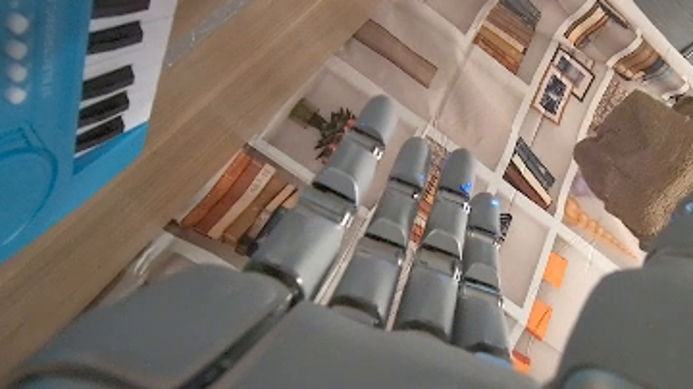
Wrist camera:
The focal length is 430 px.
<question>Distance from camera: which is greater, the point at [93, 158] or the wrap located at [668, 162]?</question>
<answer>I think the point at [93, 158].</answer>
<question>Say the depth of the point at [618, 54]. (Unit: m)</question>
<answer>The depth is 0.921 m.</answer>
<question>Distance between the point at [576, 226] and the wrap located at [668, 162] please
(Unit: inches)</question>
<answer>About 23.9 in apart.</answer>
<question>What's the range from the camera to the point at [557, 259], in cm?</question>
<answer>Depth: 71.8 cm.</answer>
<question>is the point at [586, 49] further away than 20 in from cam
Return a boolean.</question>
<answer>true</answer>
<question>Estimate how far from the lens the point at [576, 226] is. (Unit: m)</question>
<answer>Approximately 0.746 m.</answer>
